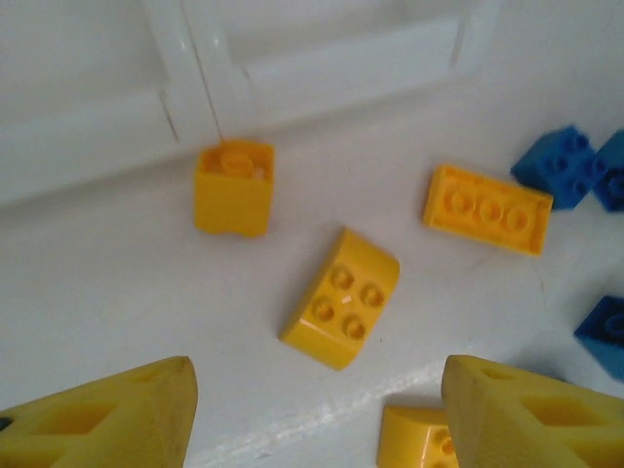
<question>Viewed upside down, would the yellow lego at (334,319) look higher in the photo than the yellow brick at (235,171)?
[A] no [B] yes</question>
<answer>B</answer>
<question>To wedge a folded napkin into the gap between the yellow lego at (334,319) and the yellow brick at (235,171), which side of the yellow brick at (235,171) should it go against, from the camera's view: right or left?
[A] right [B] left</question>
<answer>A</answer>
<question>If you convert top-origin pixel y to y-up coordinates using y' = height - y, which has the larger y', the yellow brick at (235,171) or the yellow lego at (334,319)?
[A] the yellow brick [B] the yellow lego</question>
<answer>A</answer>
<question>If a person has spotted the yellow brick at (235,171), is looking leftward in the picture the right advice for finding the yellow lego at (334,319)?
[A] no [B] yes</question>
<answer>A</answer>
